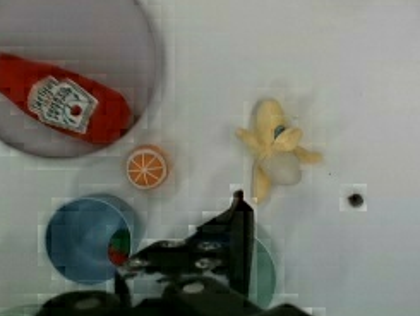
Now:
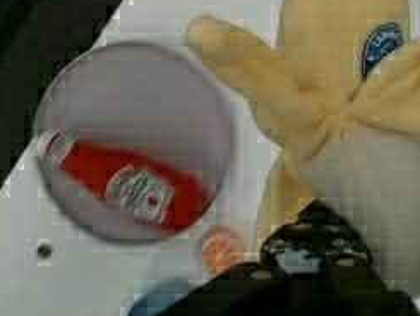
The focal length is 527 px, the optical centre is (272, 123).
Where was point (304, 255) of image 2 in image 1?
on the gripper
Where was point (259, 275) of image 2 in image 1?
on the gripper
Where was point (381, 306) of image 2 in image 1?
on the gripper
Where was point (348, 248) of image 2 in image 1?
on the gripper
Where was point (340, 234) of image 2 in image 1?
on the gripper
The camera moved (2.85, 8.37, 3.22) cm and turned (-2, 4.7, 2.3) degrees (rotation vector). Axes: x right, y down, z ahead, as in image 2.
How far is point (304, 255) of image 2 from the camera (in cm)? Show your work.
Match in image 1: it moves with the camera, so can't triangulate
Estimated depth: about 11.9 cm
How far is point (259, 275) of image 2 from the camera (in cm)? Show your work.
Match in image 1: it moves with the camera, so can't triangulate
Estimated depth: about 10.8 cm
